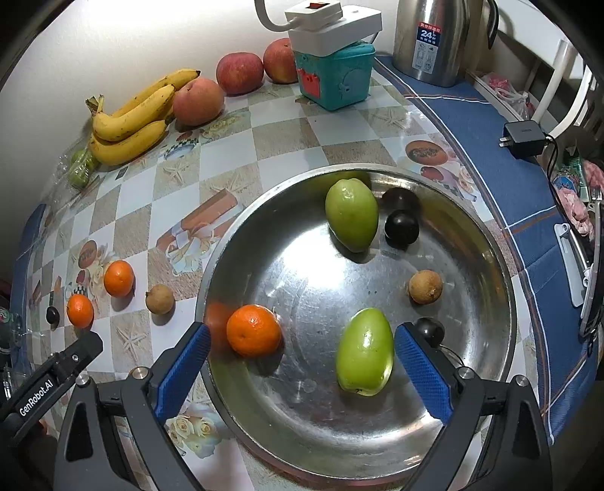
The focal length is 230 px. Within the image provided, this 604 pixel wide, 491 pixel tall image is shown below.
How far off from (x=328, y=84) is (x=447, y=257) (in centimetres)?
21.7

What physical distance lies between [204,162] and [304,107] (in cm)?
14.2

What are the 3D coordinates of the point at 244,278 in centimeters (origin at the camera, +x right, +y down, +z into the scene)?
(-4.2, 1.4, 16.9)

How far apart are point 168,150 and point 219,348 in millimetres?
263

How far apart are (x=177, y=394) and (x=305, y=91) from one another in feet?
1.073

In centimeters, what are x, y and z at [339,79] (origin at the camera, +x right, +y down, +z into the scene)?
(4.3, -19.9, 19.5)

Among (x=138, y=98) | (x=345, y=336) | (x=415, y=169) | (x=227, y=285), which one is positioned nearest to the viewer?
(x=345, y=336)

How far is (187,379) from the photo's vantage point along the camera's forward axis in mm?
80

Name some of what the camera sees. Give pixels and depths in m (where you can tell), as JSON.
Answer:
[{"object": "steel kettle", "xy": [434, 38]}, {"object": "power strip", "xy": [339, 33]}, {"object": "charger", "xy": [523, 140]}, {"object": "brown fruit", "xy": [426, 286], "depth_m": 0.142}, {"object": "steel plate", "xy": [487, 264], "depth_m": 0.139}]

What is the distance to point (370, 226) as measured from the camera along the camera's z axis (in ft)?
0.511

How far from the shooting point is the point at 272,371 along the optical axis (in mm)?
155

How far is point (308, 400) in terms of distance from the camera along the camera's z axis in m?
0.146

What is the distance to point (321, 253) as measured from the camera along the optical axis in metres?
0.182

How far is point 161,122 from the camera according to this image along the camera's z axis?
243 millimetres

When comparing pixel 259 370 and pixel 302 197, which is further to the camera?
pixel 302 197

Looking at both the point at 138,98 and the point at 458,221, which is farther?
the point at 138,98

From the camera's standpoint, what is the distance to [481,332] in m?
0.136

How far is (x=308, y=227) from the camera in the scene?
0.186m
